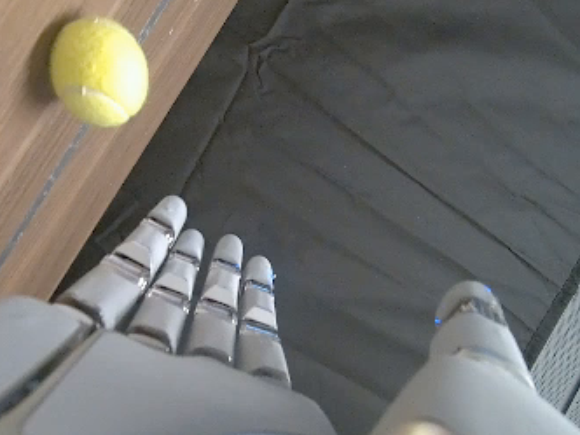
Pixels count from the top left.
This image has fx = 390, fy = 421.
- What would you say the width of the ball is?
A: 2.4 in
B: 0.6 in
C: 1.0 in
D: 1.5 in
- A: 2.4 in
